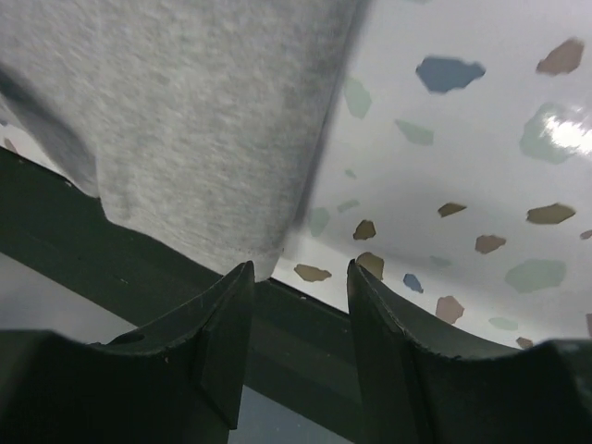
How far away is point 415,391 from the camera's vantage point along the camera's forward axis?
0.201ft

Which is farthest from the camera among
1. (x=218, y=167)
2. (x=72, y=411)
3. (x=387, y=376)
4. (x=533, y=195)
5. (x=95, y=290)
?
(x=95, y=290)

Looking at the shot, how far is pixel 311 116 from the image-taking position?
136 millimetres

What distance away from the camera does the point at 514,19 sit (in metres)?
0.100

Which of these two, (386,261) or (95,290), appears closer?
(386,261)

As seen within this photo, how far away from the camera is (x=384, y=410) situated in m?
0.085

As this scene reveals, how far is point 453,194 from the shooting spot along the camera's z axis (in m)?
0.134

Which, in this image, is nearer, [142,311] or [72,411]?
[72,411]

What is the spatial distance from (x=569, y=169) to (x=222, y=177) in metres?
0.125

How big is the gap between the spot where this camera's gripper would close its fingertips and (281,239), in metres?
0.023

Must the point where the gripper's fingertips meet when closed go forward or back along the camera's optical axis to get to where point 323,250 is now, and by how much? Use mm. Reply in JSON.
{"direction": "forward", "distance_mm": 24}

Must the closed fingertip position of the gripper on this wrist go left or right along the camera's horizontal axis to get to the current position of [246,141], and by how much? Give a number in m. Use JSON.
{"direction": "left", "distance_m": 0.021}

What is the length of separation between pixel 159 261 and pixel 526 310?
19.5cm

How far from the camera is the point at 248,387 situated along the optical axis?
0.262 m

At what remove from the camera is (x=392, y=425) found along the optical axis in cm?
7.7

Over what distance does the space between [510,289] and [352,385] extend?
113 mm

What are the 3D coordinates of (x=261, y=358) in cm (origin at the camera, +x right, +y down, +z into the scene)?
(-2.7, 8.5, 23.6)

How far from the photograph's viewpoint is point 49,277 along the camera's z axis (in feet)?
0.946

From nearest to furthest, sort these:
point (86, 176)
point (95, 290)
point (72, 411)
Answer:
point (72, 411) < point (86, 176) < point (95, 290)

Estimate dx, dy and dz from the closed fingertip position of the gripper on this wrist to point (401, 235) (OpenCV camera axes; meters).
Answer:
(0.043, -0.015, 0.003)

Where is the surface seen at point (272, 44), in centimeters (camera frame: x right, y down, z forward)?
(-1.1, -6.4, 12.7)

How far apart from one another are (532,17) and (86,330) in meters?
0.373

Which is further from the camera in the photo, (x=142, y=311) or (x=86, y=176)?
(x=142, y=311)

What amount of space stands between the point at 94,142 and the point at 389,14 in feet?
0.476

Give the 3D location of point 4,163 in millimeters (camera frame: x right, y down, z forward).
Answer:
(-191, -41, 229)

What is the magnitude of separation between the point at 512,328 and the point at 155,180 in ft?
0.565

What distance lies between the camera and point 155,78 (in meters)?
0.147
